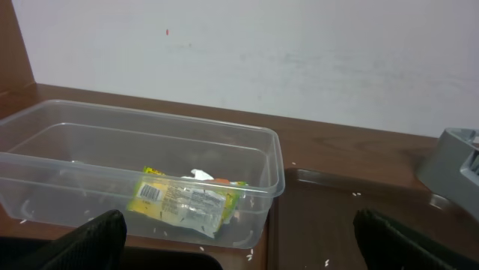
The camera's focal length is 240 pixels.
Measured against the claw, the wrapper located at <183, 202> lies left.
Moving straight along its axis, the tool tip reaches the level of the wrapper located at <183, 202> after 0.113 meters.
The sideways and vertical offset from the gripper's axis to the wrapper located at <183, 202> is 0.056 meters to the left and 0.092 meters down.
